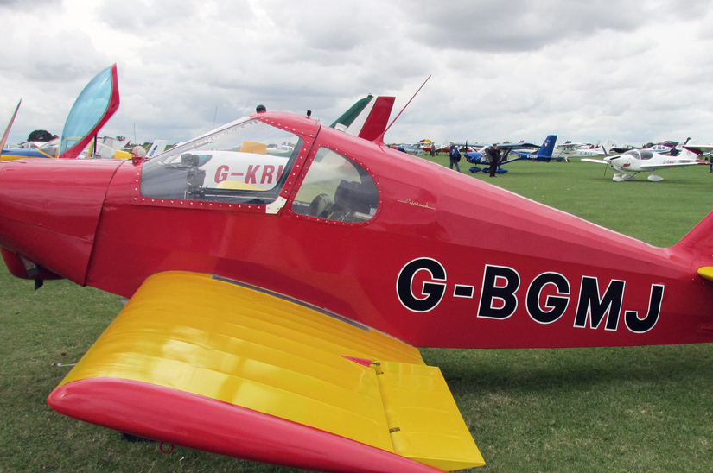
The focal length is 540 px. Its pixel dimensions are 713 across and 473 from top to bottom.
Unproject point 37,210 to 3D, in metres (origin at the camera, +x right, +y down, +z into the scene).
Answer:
(-2.13, -0.16, 3.92)

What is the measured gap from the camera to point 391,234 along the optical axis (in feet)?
12.4

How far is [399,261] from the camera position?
3.80 m

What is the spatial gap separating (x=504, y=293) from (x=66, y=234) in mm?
3064

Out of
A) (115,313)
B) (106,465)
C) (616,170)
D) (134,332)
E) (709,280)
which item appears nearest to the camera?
(134,332)

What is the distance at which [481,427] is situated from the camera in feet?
12.1

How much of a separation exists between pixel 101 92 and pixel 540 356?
33.9 ft

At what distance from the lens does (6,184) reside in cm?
401

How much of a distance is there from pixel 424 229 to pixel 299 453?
2133 mm

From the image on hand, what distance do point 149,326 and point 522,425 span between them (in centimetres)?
255

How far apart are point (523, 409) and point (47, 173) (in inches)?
151

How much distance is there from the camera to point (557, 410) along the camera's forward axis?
3896mm

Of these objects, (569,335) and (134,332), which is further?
(569,335)

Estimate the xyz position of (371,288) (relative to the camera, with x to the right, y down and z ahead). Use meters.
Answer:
(0.11, 0.37, 3.83)

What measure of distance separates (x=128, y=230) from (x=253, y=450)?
7.77 feet

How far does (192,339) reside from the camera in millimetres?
2688

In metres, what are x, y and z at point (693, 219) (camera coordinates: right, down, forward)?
(9.27, -0.48, 14.03)

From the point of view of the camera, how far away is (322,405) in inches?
92.9

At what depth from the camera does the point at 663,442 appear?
340 cm

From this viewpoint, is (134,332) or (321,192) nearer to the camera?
(134,332)

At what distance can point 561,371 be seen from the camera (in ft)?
15.3

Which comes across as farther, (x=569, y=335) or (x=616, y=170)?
(x=616, y=170)

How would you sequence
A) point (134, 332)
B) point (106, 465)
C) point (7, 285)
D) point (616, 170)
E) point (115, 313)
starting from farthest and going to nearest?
point (616, 170) → point (7, 285) → point (115, 313) → point (106, 465) → point (134, 332)
